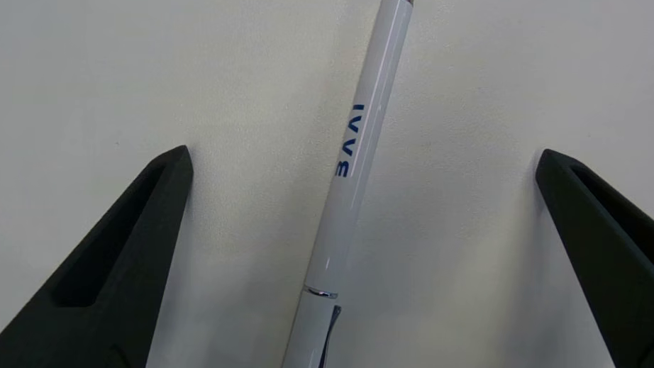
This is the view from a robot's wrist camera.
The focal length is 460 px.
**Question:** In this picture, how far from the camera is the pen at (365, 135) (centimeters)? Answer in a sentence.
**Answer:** From the viewpoint of this photo, the pen at (365, 135) is 12.7cm away.

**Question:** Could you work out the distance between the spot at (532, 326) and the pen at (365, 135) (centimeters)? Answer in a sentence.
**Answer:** The segment joining the spot at (532, 326) and the pen at (365, 135) has a length of 7.2cm.

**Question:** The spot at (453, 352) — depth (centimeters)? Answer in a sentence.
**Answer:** The distance between the lens and the spot at (453, 352) is 12.7cm.

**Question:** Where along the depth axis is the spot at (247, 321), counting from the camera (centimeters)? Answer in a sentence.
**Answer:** The range from the camera to the spot at (247, 321) is 12.7cm.

